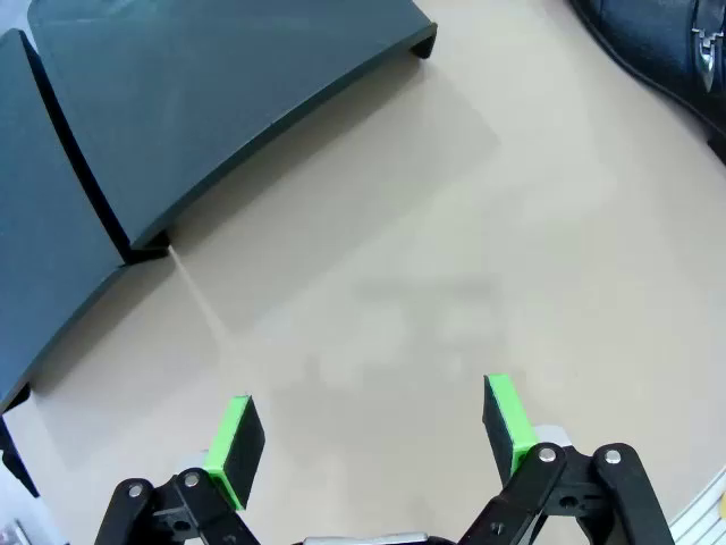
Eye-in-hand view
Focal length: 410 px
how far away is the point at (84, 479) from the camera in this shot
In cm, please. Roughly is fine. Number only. 27
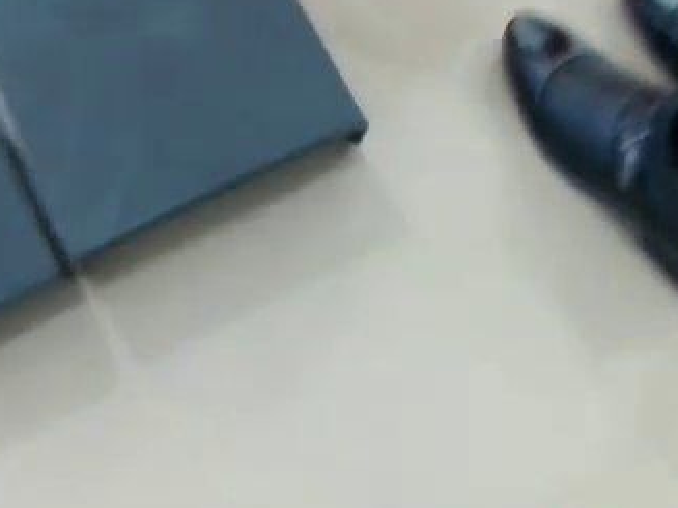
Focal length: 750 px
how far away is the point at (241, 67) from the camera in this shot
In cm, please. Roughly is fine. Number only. 49
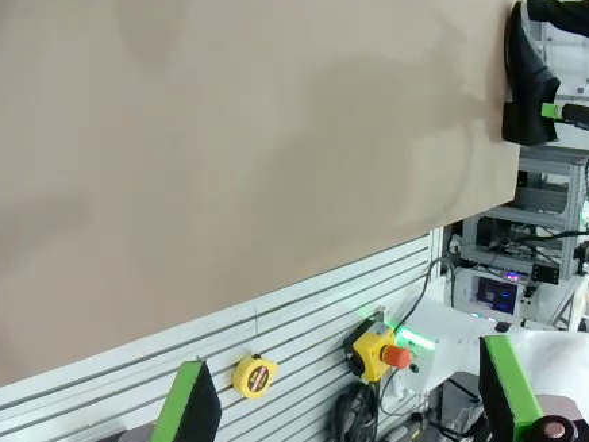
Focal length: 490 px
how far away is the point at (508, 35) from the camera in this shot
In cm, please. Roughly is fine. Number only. 80
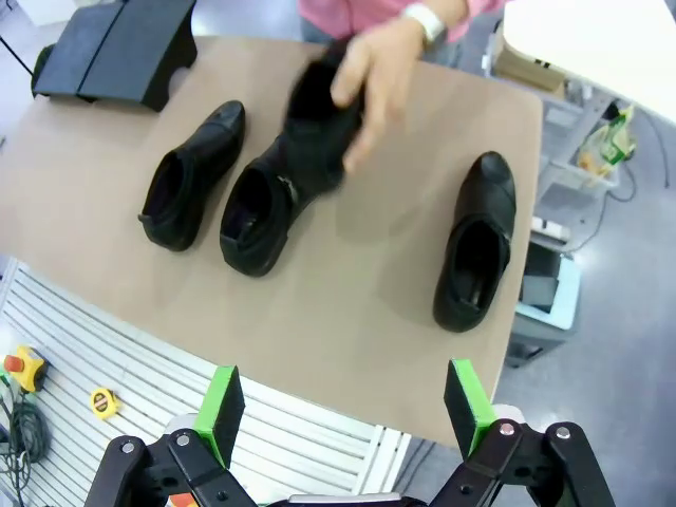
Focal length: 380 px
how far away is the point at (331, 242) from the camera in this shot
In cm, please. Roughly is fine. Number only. 54
